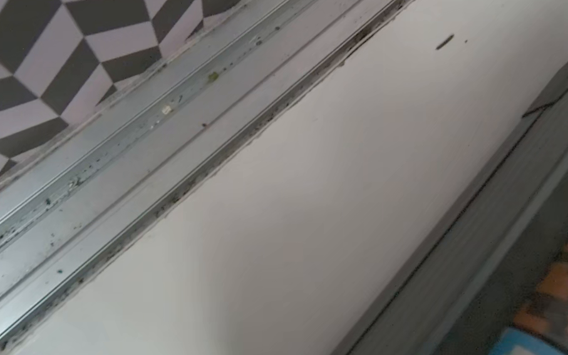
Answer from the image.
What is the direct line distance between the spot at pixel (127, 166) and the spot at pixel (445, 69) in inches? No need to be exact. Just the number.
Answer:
6
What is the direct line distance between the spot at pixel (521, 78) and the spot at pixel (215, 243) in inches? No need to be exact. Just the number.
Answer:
6
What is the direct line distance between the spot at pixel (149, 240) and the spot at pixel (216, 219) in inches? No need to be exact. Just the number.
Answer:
1
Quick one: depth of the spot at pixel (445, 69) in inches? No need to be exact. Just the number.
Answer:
8
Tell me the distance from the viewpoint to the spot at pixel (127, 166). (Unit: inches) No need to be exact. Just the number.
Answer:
7
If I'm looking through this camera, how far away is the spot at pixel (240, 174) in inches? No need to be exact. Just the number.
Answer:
7
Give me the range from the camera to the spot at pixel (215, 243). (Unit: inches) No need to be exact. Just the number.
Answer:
7
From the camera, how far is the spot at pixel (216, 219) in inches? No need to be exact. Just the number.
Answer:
7
